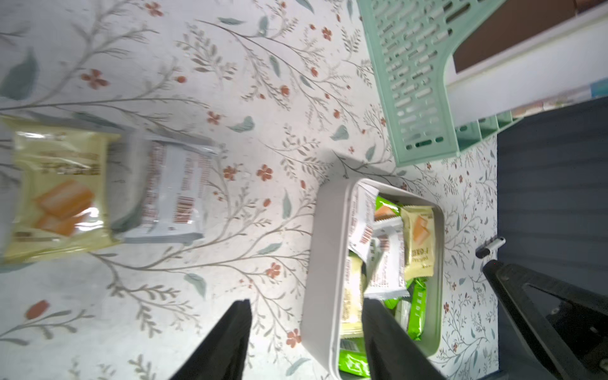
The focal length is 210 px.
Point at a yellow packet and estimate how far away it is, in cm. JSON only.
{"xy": [60, 223], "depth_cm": 13.1}
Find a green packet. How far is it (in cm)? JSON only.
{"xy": [353, 357], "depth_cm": 21.9}
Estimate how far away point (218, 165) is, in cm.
20.1
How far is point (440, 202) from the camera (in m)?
0.411
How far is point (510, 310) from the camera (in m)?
0.174
